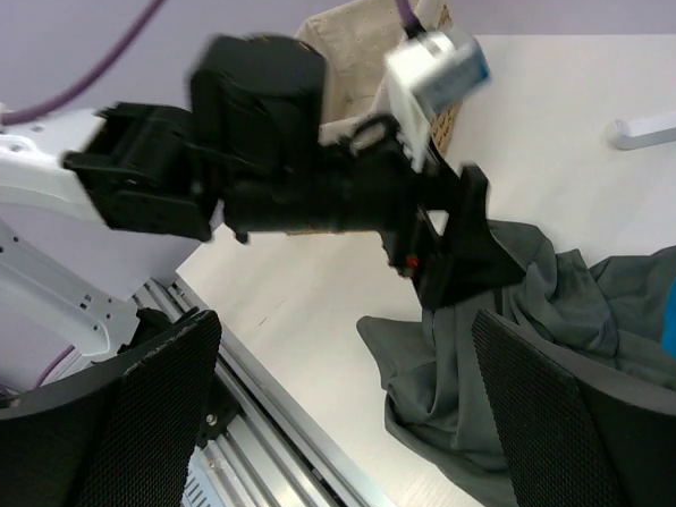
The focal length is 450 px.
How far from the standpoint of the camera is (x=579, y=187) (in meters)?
0.518

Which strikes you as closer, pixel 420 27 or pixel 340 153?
pixel 420 27

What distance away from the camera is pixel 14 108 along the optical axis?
2.086ft

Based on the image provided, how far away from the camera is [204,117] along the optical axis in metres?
0.237

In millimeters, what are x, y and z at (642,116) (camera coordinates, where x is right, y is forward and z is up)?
(377, 538, 170)

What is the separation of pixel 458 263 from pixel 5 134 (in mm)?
295

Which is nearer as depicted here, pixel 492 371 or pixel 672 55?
pixel 492 371

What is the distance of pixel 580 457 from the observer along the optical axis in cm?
7.9

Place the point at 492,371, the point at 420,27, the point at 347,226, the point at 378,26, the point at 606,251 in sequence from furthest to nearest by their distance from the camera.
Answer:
1. the point at 378,26
2. the point at 606,251
3. the point at 347,226
4. the point at 420,27
5. the point at 492,371

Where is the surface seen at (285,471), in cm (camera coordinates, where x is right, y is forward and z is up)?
(-5.7, 47.7, -23.7)

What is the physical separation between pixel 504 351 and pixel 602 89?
0.626 metres

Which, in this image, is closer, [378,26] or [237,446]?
[237,446]

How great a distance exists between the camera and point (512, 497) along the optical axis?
1.125 feet

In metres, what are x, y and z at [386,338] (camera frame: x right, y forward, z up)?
(0.052, 0.472, -0.091)

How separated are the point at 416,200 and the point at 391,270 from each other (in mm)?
303

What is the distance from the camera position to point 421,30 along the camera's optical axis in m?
0.244

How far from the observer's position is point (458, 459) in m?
0.379

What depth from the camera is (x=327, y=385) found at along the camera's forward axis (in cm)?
51.7

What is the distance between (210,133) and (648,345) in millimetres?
370

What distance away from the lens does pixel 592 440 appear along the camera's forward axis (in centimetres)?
7.5

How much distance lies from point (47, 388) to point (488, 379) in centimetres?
11.2

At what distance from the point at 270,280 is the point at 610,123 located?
512mm

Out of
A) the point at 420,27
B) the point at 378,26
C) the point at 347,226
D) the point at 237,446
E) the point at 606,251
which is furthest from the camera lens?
the point at 378,26
